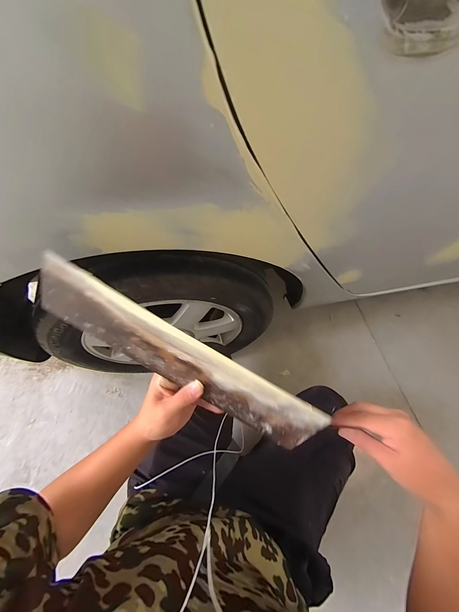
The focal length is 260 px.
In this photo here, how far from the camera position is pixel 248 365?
0.948m

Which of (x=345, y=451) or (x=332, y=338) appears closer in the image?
(x=345, y=451)

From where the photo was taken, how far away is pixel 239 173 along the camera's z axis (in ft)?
0.938

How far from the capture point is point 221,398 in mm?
329

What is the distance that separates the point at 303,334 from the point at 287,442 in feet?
2.197

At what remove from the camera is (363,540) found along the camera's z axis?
0.765 meters

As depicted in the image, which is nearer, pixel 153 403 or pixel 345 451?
pixel 153 403

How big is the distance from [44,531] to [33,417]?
737 mm

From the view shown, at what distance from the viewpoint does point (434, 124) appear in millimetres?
753

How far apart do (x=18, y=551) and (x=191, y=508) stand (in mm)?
262

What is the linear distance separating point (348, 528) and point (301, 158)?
1.036 m

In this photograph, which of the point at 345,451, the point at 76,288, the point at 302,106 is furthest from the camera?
the point at 345,451

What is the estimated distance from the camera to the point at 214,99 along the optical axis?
0.712 ft

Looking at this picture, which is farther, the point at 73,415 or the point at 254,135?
the point at 73,415

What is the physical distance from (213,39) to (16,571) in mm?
458

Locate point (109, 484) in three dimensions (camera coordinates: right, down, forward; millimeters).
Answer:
(-168, 250, 362)

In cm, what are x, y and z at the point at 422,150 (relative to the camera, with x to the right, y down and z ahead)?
(57.1, -46.0, 76.7)

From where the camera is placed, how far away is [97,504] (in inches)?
14.43

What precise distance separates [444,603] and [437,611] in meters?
0.016

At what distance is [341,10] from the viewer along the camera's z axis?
0.623 ft

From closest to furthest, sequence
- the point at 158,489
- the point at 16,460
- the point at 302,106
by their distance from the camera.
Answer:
the point at 302,106 → the point at 158,489 → the point at 16,460

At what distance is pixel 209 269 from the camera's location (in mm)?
498

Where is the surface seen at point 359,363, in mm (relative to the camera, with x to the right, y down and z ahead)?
(485, 213, 964)
